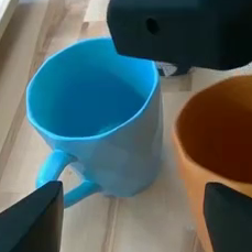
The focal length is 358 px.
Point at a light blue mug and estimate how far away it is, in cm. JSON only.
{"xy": [93, 115], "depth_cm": 29.9}
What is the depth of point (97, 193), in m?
0.292
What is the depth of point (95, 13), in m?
0.427
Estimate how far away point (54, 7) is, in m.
0.457
